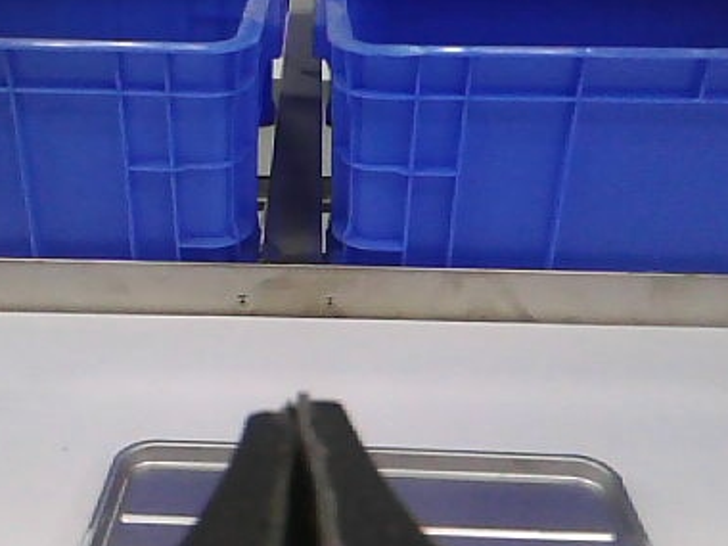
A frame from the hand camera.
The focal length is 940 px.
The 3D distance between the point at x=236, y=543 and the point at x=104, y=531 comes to 14 inches.
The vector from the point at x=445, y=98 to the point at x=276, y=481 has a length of 19 inches.
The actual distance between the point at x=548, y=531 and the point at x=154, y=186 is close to 12 inches.
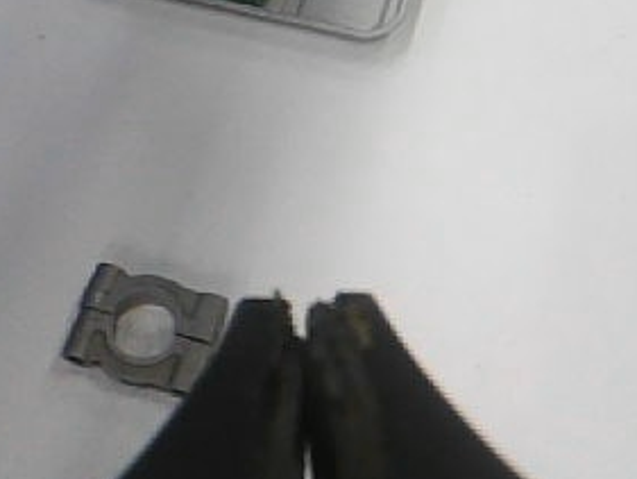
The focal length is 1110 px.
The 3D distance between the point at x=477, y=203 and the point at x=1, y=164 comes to 8 inches.
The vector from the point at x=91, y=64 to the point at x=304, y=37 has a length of 4 inches.
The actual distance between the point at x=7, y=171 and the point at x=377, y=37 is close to 7 inches.
